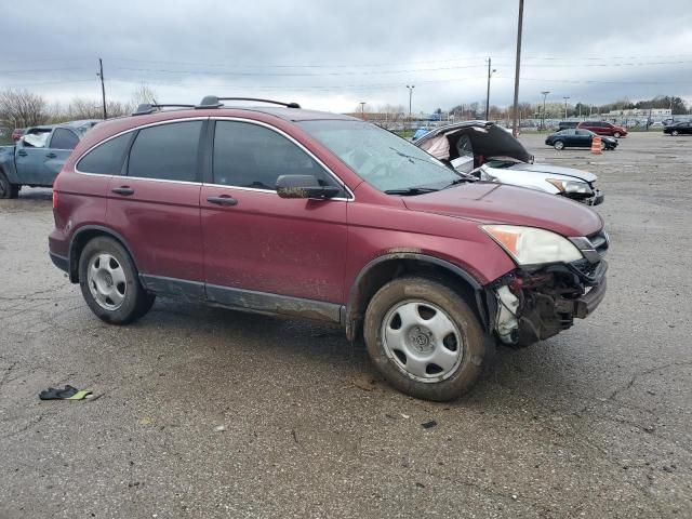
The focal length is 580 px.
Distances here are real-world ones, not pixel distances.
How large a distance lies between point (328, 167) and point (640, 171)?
20.0 metres

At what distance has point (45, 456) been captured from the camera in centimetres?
314

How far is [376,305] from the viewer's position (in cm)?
375

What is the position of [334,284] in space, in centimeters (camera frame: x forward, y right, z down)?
(392, -8, 17)

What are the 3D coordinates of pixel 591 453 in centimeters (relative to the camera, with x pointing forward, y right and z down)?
(310, 131, 103)

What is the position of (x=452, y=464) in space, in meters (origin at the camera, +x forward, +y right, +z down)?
(3.02, 0.55, 1.06)

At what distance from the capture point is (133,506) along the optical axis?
2.72m

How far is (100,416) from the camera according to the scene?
3570mm

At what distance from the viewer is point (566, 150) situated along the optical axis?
3947cm

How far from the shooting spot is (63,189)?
5191 mm

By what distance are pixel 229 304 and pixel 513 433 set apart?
2.23 m

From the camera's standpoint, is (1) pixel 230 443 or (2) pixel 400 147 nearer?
(1) pixel 230 443

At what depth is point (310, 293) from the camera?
4027 mm

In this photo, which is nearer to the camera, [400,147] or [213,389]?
[213,389]

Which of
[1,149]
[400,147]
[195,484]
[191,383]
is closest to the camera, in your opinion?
[195,484]

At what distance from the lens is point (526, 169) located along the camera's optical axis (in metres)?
8.48

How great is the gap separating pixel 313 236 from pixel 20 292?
413 centimetres

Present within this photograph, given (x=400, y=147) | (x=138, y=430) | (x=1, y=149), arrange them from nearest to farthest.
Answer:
(x=138, y=430) → (x=400, y=147) → (x=1, y=149)

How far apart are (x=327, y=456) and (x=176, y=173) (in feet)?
8.49

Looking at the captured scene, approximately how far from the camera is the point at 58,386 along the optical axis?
401cm

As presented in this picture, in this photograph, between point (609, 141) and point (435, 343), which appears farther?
point (609, 141)

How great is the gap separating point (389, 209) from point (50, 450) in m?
2.40

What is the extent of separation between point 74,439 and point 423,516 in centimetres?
202
